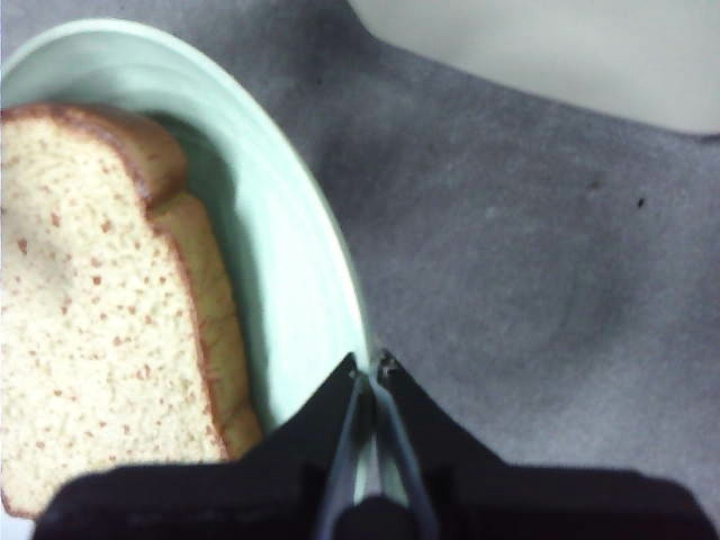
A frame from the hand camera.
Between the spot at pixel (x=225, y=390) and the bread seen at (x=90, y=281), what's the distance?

Approx. 58 mm.

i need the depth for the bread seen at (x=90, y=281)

Approx. 169 mm.

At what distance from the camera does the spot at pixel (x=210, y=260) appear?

Approx. 164 mm.

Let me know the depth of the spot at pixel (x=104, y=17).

Approx. 440 mm.

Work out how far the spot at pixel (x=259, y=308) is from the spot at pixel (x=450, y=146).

Approx. 182 mm.

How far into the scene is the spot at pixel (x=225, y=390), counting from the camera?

Approx. 163 mm.

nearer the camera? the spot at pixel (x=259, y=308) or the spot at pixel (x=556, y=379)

The spot at pixel (x=259, y=308).

